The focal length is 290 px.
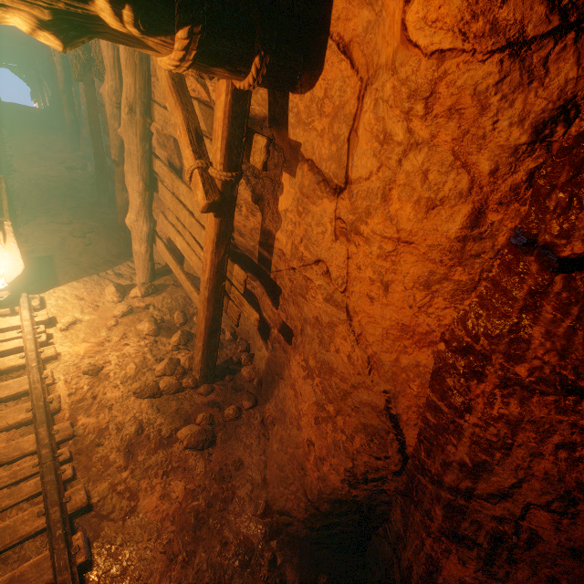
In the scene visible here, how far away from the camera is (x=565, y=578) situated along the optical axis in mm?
1482

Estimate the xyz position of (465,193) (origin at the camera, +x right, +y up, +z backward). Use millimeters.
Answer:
(894, 505, -1502)

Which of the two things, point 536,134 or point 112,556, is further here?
point 112,556

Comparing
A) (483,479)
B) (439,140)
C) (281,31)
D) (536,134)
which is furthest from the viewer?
(281,31)

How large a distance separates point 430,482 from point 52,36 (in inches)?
126

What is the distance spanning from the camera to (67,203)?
23.4 ft

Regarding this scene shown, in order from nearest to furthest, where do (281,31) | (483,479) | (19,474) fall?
(483,479) → (281,31) → (19,474)

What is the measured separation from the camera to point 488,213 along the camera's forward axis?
4.79 ft

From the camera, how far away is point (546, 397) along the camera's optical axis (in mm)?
1368

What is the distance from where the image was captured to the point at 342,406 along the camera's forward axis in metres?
2.65

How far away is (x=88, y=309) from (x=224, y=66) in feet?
15.1

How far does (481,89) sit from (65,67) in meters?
11.7

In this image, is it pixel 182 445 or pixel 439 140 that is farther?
pixel 182 445

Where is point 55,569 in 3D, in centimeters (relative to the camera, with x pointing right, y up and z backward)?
(-195, -228, -240)

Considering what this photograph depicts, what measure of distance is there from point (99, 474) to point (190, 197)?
10.7 feet

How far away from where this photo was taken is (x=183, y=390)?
3.92 m

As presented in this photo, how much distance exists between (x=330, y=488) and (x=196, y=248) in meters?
3.12

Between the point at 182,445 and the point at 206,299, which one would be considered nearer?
the point at 206,299

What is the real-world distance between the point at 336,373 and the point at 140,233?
4.16 metres

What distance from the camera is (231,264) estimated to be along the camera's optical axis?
125 inches

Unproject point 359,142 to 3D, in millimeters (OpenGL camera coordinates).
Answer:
(433, 962, -1884)

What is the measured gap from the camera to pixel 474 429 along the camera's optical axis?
1.64 meters

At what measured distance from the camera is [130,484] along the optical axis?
3.08 m
